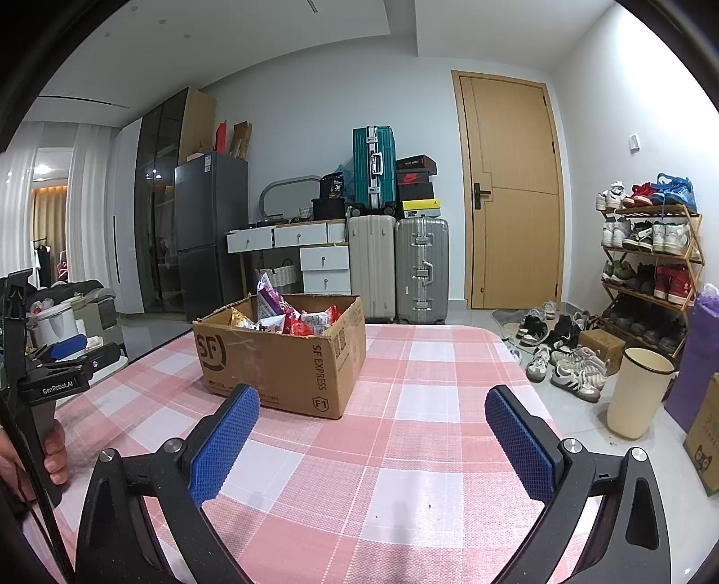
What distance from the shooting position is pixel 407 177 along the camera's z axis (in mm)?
2186

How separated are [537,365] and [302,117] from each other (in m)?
3.112

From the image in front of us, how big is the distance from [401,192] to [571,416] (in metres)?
2.040

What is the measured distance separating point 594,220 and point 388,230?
79.47 inches

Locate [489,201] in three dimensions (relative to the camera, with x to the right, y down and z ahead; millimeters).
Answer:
(1182, -1097, 2452)

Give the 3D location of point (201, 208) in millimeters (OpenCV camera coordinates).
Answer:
(-1676, -1005, 2191)

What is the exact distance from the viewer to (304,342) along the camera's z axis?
1.014 ft

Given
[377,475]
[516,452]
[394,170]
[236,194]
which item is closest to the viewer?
[516,452]

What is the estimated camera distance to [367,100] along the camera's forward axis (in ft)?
7.496

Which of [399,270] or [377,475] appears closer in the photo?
[377,475]

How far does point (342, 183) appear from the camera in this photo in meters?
2.159

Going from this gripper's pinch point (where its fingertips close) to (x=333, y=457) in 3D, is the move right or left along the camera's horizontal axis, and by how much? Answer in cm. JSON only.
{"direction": "left", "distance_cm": 4.3}

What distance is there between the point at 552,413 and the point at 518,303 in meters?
1.847

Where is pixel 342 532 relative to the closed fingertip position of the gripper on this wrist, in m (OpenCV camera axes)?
(-0.026, 0.147, 0.043)

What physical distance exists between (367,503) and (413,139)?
114.65 inches

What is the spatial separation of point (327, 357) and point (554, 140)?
3.415 m

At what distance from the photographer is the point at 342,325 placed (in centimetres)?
35.6

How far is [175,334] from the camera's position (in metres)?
2.232

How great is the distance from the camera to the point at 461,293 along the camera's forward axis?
8.902 ft

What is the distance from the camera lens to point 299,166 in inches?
99.59

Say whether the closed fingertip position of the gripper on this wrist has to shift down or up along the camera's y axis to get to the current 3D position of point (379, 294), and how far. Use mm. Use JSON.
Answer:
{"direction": "up", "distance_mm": 172}

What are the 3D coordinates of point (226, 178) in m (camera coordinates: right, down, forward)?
(-1.463, -1.331, 2.256)

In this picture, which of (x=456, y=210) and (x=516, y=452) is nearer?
(x=516, y=452)

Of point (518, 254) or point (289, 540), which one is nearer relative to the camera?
point (289, 540)

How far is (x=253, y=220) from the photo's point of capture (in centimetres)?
271.2

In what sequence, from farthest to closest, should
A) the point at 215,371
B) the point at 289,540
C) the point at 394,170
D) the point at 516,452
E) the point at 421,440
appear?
the point at 394,170, the point at 215,371, the point at 421,440, the point at 289,540, the point at 516,452

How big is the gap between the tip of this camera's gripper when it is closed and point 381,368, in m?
0.346
